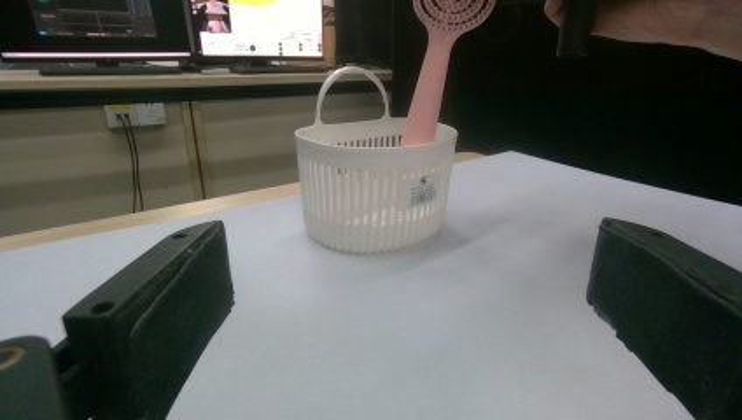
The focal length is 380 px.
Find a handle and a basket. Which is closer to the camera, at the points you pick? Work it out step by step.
Handle: pixel (347, 70), depth ~ 36.8 cm
Basket: pixel (375, 182), depth ~ 31.4 cm
Compare the depths: 31.4 < 36.8
Closer to the camera: basket
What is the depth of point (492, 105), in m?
1.364
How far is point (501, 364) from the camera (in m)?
0.228
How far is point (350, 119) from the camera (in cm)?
176.9
